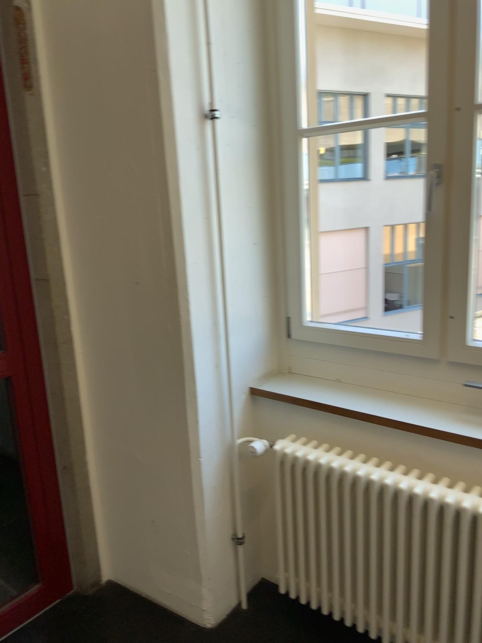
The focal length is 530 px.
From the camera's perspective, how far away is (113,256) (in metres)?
1.93

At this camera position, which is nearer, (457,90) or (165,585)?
(457,90)

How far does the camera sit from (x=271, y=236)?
2.05 metres

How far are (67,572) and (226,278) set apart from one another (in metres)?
1.41

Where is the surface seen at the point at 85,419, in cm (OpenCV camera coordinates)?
(-63, 42, 216)

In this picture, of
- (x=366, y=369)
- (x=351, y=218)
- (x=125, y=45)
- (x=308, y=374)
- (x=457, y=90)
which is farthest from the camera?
(x=351, y=218)

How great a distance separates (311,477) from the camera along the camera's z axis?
182 centimetres

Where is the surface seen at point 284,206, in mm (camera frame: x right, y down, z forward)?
(167, -414, 2039)

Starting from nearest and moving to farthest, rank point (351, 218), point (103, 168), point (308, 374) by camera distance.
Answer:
point (103, 168) < point (308, 374) < point (351, 218)

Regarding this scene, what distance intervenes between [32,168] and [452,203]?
1.45 metres

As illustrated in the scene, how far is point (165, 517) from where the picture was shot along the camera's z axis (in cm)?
206

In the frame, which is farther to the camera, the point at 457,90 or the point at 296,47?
the point at 296,47

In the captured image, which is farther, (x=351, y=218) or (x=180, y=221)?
(x=351, y=218)

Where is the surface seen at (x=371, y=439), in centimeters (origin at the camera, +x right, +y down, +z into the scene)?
(45, 43, 182)

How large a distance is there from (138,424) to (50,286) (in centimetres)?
62

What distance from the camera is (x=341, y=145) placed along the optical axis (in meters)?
2.37

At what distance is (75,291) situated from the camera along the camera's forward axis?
80.7 inches

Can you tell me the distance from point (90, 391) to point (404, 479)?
123 centimetres

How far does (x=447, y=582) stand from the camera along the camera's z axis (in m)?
1.58

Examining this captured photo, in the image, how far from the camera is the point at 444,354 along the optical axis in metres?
1.81

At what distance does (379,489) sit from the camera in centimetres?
167

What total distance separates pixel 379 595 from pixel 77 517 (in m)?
1.23

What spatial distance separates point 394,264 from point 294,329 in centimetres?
261
